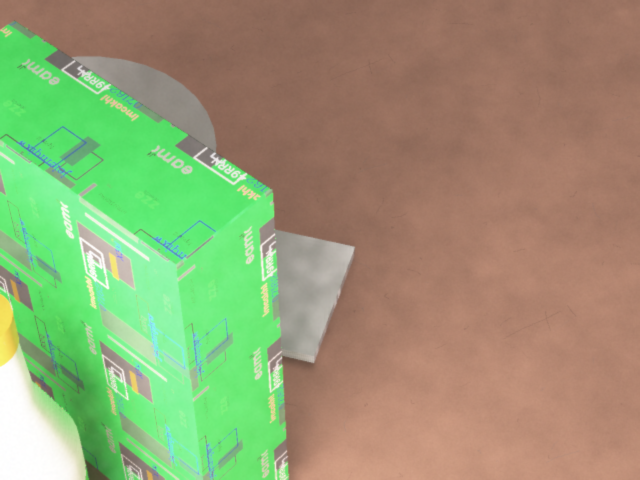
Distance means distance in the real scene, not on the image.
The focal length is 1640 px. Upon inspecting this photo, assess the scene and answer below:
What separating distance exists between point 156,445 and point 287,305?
17.1 cm

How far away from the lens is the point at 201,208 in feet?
2.24

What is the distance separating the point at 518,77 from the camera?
107.3 cm

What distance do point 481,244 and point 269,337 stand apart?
256mm

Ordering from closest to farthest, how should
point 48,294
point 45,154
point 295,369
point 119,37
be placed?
point 45,154 → point 48,294 → point 295,369 → point 119,37

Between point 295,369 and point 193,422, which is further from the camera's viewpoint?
point 295,369

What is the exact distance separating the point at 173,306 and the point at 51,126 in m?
0.10

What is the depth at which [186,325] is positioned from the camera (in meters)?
0.69

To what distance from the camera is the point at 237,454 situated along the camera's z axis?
2.605 ft

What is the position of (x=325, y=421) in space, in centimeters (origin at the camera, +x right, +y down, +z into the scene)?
(0.3, 9.9, 89.6)

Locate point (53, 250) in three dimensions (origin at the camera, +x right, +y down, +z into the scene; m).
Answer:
(-0.120, 0.005, 0.740)

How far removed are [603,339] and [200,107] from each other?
29.5 cm

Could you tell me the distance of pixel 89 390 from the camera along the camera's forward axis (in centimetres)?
81.4

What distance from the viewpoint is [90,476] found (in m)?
0.88

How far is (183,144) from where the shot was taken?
2.318 feet

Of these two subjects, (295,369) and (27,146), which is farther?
(295,369)

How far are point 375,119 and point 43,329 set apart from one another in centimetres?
32.0

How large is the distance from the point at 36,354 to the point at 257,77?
12.19 inches

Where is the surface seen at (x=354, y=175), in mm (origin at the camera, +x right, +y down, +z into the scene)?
(21, -40, 1018)

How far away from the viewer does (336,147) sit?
40.70 inches

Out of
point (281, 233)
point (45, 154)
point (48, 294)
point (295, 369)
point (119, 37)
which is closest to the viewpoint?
point (45, 154)

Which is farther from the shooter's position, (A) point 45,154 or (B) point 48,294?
(B) point 48,294

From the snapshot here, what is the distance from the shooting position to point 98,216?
684mm
